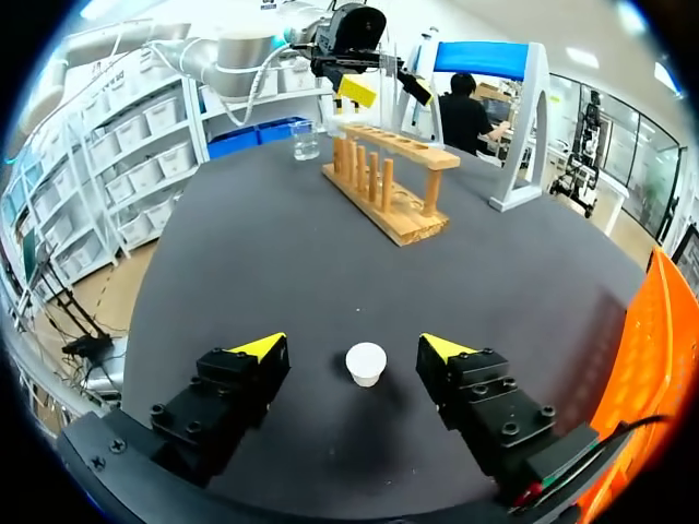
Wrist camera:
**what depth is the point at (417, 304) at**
172 mm

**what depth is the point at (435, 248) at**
222 mm

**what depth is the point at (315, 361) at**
140 mm

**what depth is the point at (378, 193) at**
286 mm

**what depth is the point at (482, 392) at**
67 mm

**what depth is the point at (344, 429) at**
104 mm

